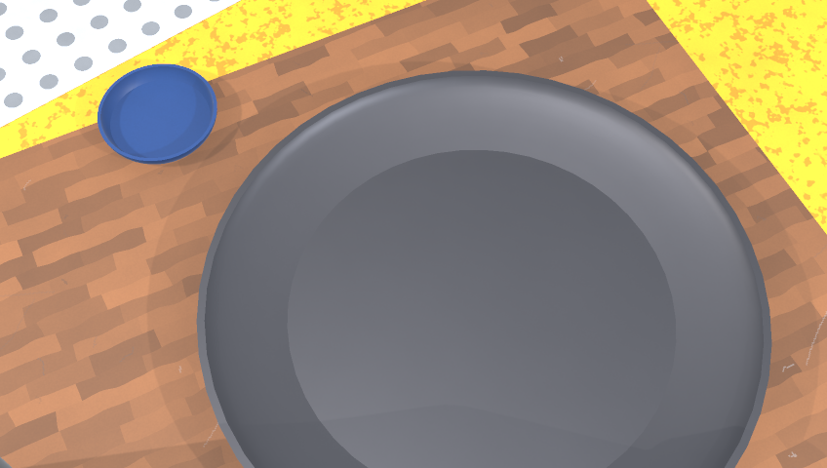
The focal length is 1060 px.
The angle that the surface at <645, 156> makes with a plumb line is 67°.
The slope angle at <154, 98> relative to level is 0°.
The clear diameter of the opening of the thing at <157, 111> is 5.0 centimetres.
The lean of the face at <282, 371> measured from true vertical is 76°.
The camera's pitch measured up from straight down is 29°.
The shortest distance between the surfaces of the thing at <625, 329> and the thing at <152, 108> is 3.2 centimetres.
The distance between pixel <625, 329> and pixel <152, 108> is 22.9 centimetres.
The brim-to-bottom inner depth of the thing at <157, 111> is 0.7 centimetres.
